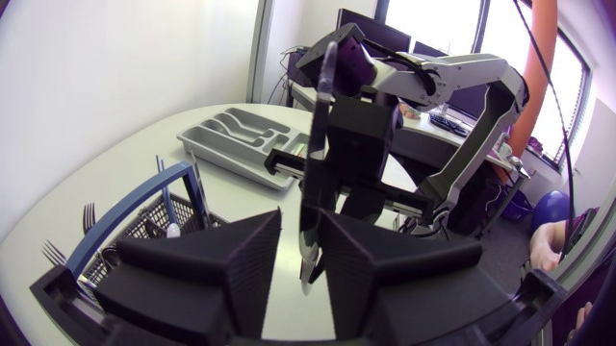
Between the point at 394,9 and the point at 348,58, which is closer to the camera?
the point at 348,58

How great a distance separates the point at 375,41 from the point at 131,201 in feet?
4.787

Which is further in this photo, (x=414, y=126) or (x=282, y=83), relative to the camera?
(x=282, y=83)

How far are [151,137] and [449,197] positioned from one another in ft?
2.785

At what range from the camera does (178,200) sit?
12.05 inches

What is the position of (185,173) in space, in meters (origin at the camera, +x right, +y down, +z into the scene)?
(-0.135, 0.020, 0.234)

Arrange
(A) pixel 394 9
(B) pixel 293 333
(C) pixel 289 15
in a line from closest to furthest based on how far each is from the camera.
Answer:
(B) pixel 293 333
(C) pixel 289 15
(A) pixel 394 9

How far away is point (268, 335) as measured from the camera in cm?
24.7

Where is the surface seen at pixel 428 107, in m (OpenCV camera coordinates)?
(0.141, -0.054, 0.204)

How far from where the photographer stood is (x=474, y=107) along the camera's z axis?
1.369 m

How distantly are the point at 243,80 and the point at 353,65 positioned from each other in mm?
1233

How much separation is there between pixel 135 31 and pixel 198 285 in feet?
2.676

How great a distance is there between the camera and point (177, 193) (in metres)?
0.457

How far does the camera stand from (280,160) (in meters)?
0.205

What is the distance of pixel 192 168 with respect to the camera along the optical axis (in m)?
0.244

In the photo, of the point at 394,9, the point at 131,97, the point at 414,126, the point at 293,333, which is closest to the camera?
the point at 293,333

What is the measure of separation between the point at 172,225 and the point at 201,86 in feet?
2.865

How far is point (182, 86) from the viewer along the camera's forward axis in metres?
0.818

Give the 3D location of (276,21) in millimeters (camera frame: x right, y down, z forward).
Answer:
(-160, -973, 1347)

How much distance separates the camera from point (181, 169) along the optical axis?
8.91 inches

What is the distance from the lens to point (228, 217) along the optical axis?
0.436 m

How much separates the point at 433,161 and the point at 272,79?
2010mm

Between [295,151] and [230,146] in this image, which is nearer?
[230,146]
